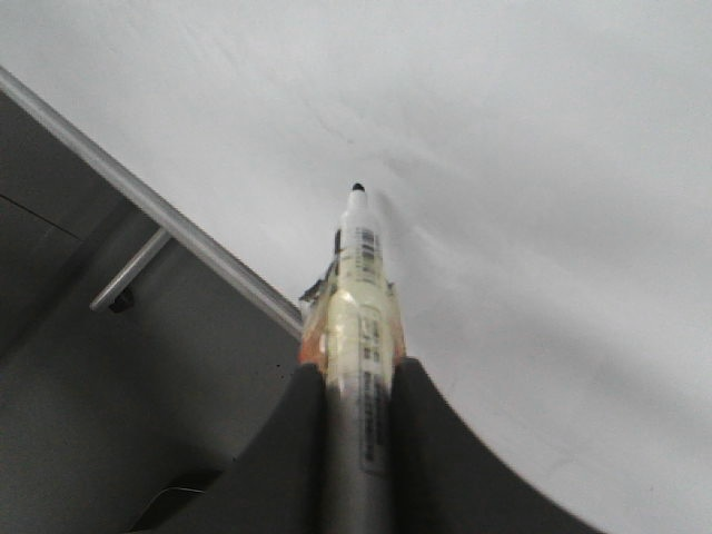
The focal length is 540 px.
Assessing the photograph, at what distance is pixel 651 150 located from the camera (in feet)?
0.475

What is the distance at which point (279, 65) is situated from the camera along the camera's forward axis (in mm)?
212

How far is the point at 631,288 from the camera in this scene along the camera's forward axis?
167 mm

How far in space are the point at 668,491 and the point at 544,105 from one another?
144 millimetres

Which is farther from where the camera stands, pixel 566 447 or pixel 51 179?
pixel 51 179

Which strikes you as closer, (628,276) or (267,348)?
(628,276)

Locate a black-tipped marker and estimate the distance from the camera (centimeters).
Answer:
(359, 289), 13.7 centimeters

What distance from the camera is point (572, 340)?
189mm

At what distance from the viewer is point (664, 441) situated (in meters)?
0.186

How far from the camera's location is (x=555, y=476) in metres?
0.228

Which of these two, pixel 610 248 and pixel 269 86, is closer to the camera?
pixel 610 248

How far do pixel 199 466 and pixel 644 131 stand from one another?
1.146 meters

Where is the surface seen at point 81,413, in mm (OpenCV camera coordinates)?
(-604, 342, 1191)

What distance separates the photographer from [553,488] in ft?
0.763

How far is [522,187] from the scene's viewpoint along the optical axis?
173mm

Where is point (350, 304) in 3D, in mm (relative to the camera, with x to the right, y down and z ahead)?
(-2, 12, 133)

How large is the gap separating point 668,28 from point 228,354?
1138 mm

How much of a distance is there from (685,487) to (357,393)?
14.8 centimetres
